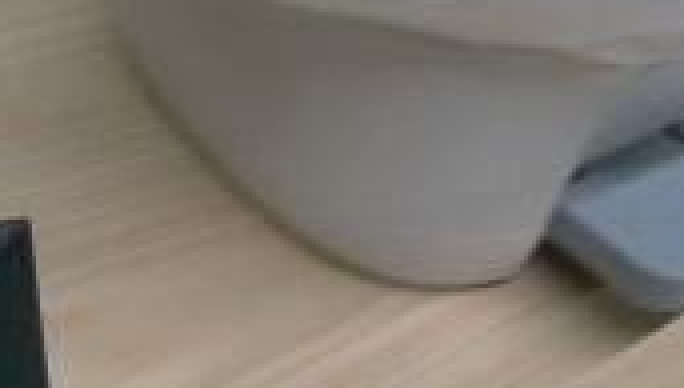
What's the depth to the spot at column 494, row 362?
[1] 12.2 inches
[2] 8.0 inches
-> [2] 8.0 inches
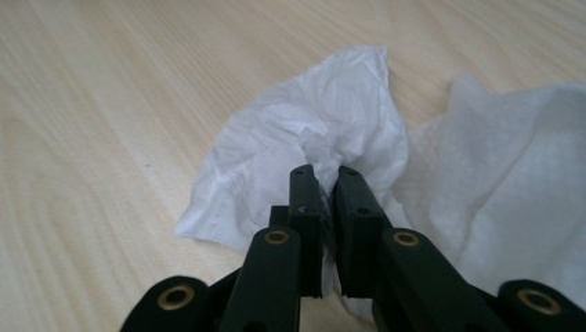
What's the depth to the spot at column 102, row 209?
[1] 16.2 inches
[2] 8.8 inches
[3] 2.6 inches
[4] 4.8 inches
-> [4] 4.8 inches
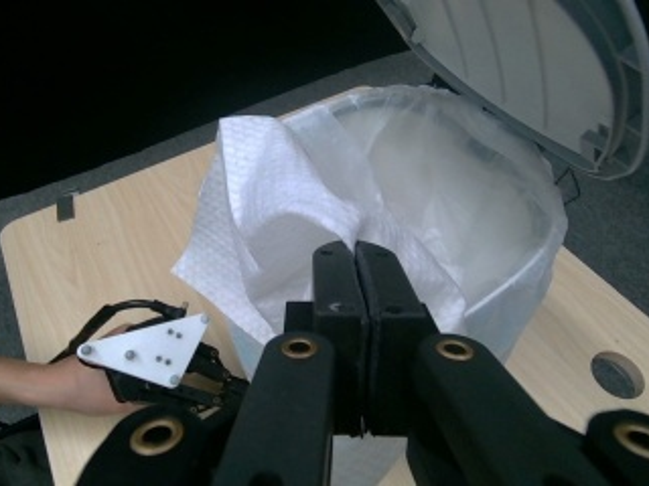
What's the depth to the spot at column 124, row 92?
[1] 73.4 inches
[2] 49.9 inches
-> [2] 49.9 inches
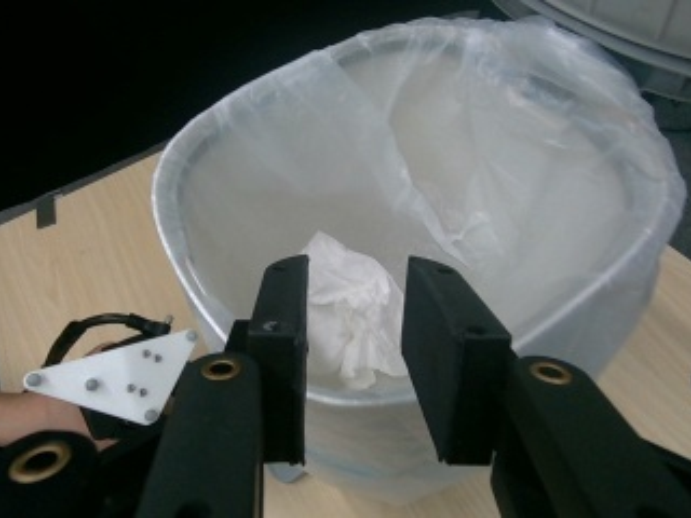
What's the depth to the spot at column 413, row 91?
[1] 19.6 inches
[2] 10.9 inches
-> [2] 10.9 inches
